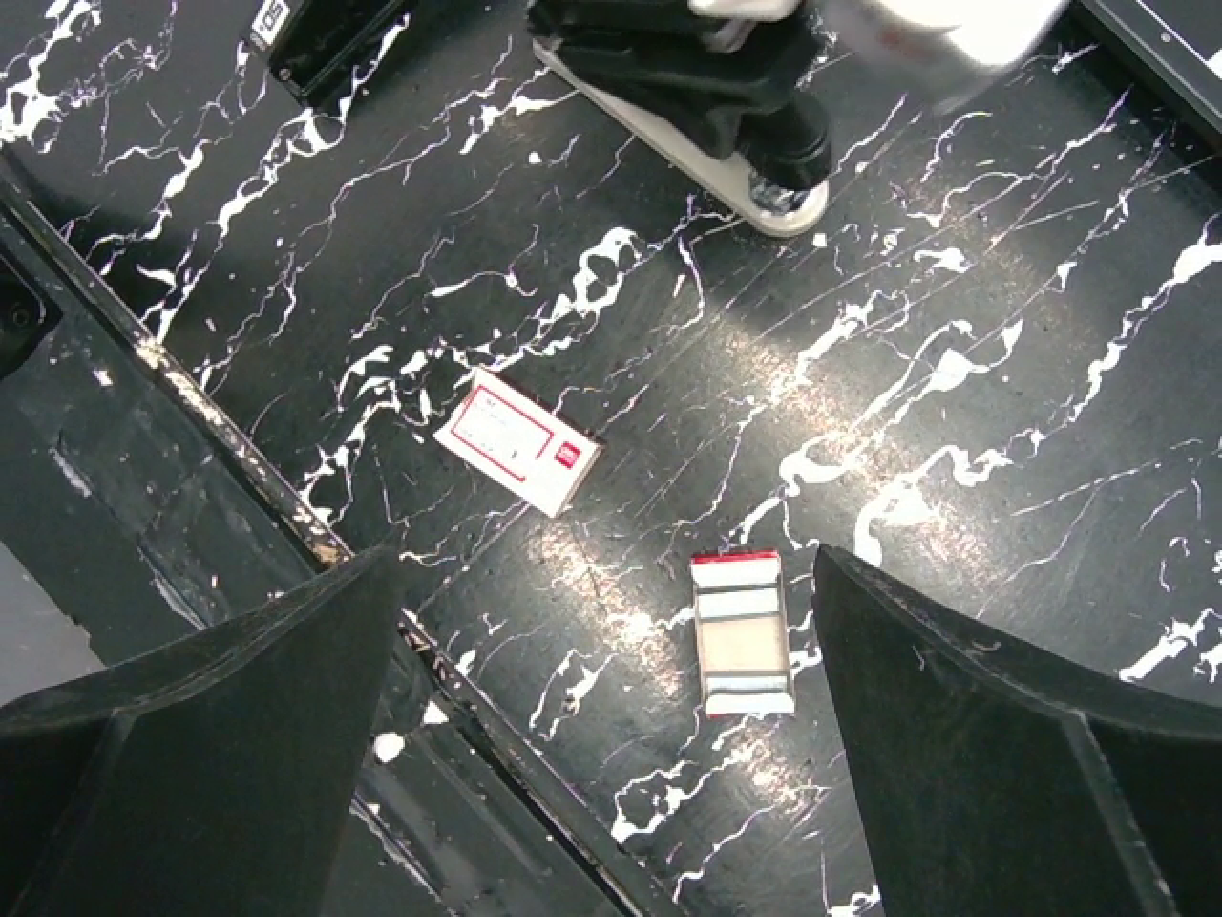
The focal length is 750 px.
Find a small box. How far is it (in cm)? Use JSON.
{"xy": [739, 587], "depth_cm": 32.8}
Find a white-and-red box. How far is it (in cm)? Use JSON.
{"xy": [499, 430], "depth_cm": 33.9}
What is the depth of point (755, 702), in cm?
32.7
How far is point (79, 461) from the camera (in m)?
0.385
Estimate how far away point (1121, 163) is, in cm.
31.2
